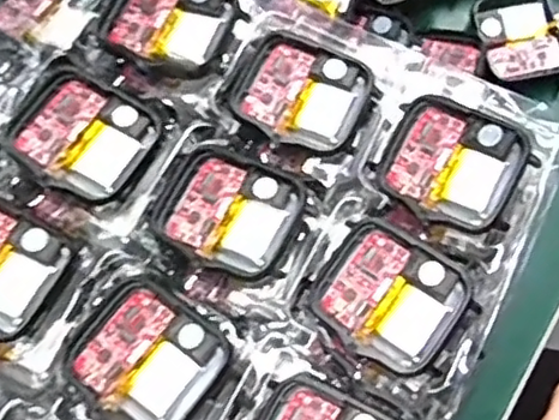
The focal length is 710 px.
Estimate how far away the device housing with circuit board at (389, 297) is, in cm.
21.4
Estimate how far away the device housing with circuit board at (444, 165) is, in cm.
22.7
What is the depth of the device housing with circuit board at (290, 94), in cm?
24.1
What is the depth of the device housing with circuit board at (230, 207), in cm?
22.6
